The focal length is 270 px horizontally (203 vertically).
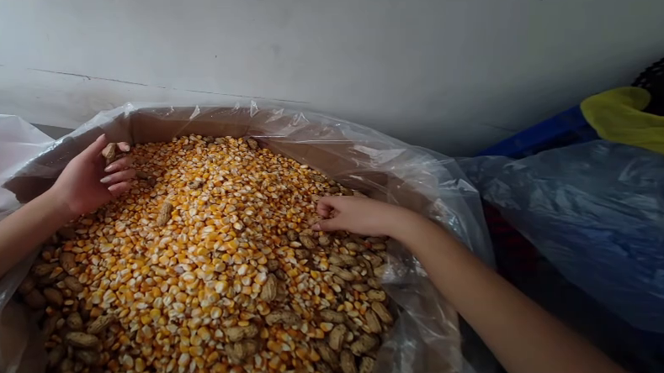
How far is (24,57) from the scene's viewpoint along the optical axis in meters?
0.212

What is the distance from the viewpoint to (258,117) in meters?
0.398

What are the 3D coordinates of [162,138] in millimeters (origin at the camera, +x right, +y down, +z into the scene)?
(-252, -92, 362)

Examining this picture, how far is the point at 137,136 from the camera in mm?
324

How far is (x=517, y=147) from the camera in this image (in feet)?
1.684

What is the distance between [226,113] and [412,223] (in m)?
0.271

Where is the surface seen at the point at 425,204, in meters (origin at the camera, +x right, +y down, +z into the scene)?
(0.088, 0.020, 0.374)

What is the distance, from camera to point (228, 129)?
394mm

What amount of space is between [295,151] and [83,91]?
0.392m

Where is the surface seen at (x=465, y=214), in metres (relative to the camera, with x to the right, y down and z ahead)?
(0.121, 0.031, 0.379)

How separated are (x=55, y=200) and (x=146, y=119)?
0.588 feet

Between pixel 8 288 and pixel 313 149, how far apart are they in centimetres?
41.3

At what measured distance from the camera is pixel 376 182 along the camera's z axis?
1.499 feet

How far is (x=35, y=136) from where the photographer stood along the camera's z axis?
0.238 metres

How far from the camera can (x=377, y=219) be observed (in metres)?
0.326

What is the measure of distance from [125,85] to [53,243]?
31.5 cm

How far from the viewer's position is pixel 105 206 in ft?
0.911
